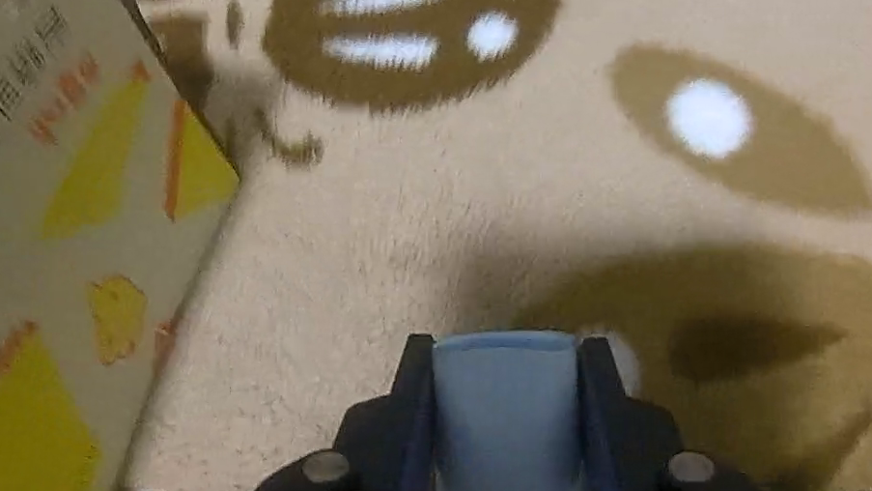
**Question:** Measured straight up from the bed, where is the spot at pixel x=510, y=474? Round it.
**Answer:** about 4 centimeters

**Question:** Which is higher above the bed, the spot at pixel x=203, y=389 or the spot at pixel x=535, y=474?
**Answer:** the spot at pixel x=535, y=474

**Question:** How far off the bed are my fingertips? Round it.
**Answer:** about 2 centimeters

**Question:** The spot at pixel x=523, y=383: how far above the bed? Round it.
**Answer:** about 5 centimeters

